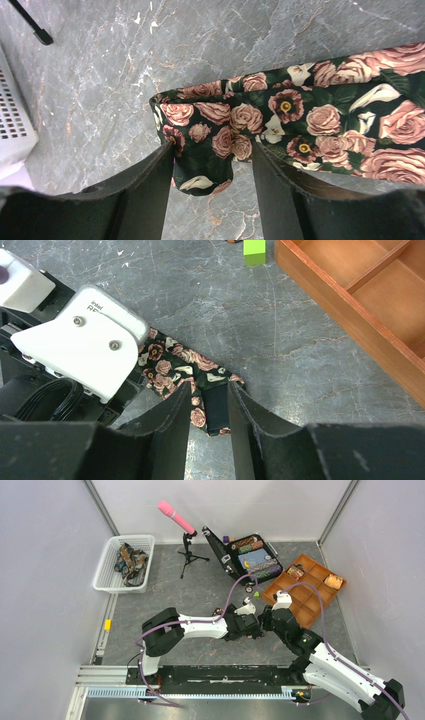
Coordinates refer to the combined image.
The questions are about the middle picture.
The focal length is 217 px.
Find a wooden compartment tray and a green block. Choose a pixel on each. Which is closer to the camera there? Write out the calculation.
Wooden compartment tray: at (351, 322), depth ≈ 21.1 cm
Green block: at (255, 252), depth ≈ 24.6 cm
Comparison: 21.1 < 24.6
Closer to the camera: wooden compartment tray
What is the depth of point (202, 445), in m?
0.26
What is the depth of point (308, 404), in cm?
23.4
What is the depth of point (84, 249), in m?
0.35
